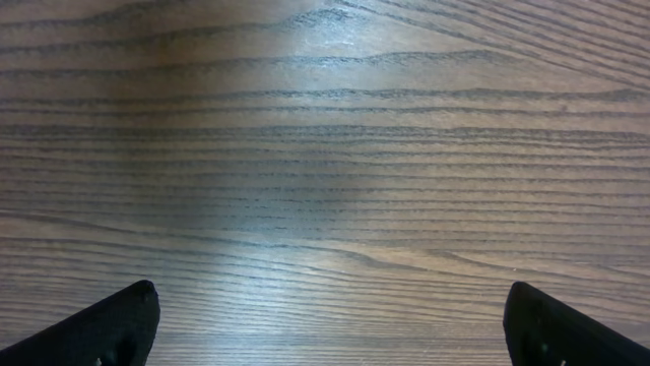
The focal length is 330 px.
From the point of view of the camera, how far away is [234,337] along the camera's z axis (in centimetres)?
20.7

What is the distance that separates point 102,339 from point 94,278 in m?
0.126

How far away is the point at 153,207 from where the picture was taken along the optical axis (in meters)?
0.167

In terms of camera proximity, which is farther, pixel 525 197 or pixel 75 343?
pixel 525 197

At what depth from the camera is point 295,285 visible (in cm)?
20.0

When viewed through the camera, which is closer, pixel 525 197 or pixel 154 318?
pixel 154 318

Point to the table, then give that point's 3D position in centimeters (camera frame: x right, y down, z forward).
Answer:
(325, 153), at (0.0, -1.6, 17.2)

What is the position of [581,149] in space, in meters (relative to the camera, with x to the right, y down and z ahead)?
(0.157, -0.021, 0.201)

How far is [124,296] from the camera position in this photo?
83mm

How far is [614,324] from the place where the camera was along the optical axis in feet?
0.904

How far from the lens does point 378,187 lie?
18.5 cm

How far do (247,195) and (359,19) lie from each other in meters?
0.102

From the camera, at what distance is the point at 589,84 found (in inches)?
7.29

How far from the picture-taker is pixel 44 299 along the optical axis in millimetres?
175

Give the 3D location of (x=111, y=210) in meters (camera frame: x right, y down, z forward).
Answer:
(-0.108, 0.013, 0.164)

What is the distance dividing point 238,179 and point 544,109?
175 mm

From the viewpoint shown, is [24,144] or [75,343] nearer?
[75,343]

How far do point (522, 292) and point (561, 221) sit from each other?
174mm
